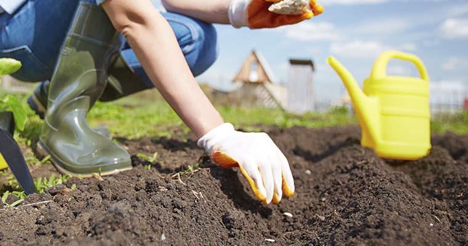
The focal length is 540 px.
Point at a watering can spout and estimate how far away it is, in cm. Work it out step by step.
Position in the image: (358, 99)
Endpoints: (332, 56), (378, 136)
Span in pixels = sqrt((378 - 332)^2 + (136 - 56)^2) = 92 px
Physical span: about 27.8 cm
Distance from the camera = focal length * physical span / span in pixels = 540 * 27.8 / 92 = 163.2 cm
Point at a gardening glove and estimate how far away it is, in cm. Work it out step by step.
Position in the image: (251, 160)
Endpoints: (210, 130), (293, 192)
Span in pixels = sqrt((293 - 210)^2 + (192 - 130)^2) = 104 px
Physical span: about 20.3 cm
Distance from the camera = focal length * physical span / span in pixels = 540 * 20.3 / 104 = 105.4 cm
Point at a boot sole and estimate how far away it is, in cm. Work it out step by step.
Position in the image: (64, 171)
Endpoints: (37, 153), (130, 169)
Span in pixels = sqrt((130 - 37)^2 + (169 - 153)^2) = 94 px
Physical span: about 22.4 cm
Distance from the camera = focal length * physical span / span in pixels = 540 * 22.4 / 94 = 128.7 cm
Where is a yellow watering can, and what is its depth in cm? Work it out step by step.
Position in the image: (391, 108)
Endpoints: (373, 66), (416, 158)
Span in pixels = sqrt((416 - 373)^2 + (158 - 66)^2) = 102 px
Physical span: about 30.7 cm
Distance from the camera = focal length * physical span / span in pixels = 540 * 30.7 / 102 = 162.5 cm
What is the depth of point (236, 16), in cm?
132.2
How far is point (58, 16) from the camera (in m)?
1.304
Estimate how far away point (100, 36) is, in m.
1.229
